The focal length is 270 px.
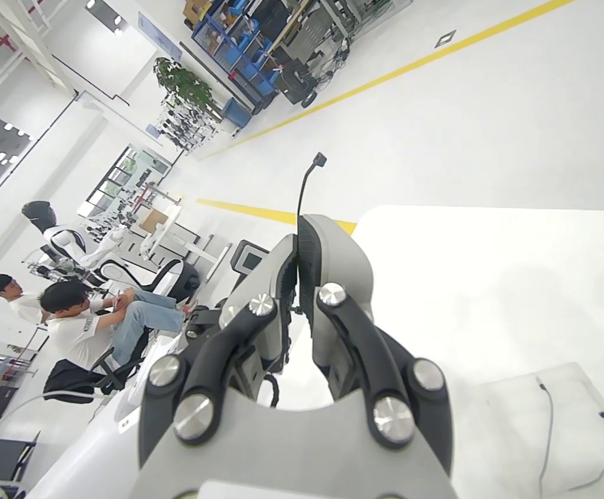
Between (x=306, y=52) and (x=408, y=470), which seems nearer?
(x=408, y=470)

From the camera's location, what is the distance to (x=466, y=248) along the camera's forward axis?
39.3 cm

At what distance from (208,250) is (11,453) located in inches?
153.64

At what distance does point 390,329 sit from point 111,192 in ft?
21.253

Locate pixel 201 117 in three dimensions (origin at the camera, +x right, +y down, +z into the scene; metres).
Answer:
(-2.206, -2.905, 5.447)

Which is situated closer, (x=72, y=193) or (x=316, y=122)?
(x=316, y=122)

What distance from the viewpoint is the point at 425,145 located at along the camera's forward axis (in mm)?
1545

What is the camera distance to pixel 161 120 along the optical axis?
18.137 feet

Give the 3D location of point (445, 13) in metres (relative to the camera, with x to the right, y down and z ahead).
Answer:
(1.192, -1.969, 2.063)

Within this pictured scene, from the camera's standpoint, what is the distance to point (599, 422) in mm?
240

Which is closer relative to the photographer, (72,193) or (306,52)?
(306,52)

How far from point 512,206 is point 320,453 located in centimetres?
133.6

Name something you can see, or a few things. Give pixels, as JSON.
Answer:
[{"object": "clear tray", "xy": [508, 442]}]

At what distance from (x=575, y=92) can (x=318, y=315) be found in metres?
1.685

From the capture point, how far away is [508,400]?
28.6 cm

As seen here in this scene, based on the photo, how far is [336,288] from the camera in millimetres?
89

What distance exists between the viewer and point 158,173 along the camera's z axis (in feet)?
19.116

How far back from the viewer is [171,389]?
67 mm
